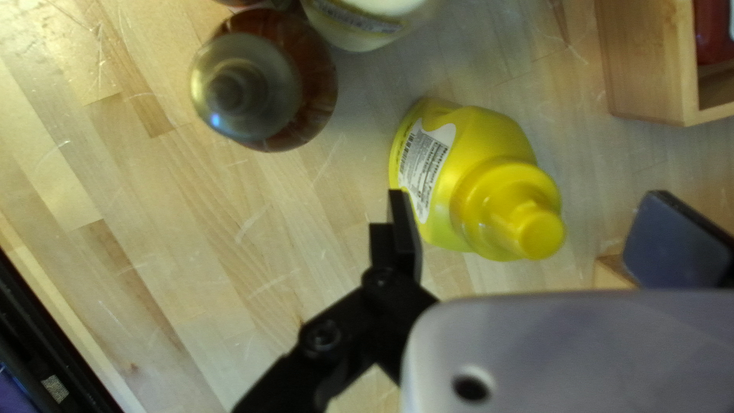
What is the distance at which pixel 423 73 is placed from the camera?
266 millimetres

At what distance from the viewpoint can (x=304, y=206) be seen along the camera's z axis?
0.286m

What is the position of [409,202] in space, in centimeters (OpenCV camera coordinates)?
(2.0, 0.1, 15.6)

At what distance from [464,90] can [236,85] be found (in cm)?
20.0

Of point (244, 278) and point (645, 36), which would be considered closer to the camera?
point (645, 36)

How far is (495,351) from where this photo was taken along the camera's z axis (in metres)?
0.078

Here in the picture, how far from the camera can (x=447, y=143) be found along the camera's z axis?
0.183m

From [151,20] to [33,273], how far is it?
195mm

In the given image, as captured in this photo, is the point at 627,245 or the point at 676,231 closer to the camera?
the point at 676,231

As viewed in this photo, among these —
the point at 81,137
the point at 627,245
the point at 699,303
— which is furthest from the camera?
the point at 81,137

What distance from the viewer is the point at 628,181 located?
0.999ft

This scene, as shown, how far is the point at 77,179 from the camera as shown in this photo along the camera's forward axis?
0.873 feet

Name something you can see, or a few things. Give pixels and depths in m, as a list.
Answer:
- amber bottle [313, 91]: 0.152 m

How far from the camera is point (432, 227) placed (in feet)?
0.597

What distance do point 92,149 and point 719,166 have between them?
0.453 metres

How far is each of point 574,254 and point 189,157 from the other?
0.979ft

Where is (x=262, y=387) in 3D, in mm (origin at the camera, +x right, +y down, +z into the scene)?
(-22, 43, 93)

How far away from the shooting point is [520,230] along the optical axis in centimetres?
13.4
